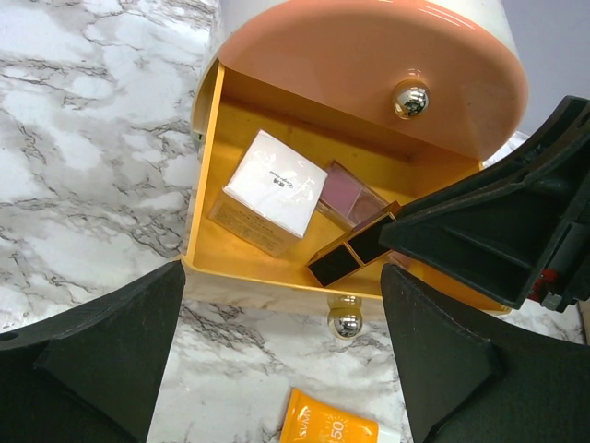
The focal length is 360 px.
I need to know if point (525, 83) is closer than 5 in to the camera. Nope
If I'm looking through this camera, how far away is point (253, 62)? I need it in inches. About 8.1 in
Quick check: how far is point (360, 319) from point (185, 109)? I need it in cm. About 29.2 cm
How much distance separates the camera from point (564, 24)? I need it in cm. About 48.1 cm
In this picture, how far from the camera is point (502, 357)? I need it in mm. About 63 mm
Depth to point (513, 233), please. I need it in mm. About 180 mm
